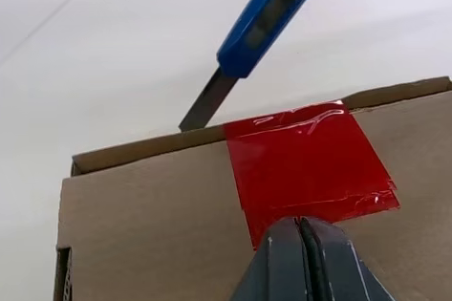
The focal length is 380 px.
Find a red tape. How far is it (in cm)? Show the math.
Location: (306, 162)
Opposite edges: (237, 187), (373, 148)
Span in pixels = sqrt((373 - 237)^2 + (187 - 148)^2) = 141 px
Actual span ≈ 4.6 cm
Depth = focal length * actual span / span in pixels = 380 * 4.6 / 141 = 12.4 cm
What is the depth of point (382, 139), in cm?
12.6
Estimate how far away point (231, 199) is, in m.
0.114
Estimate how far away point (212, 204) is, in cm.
11.3
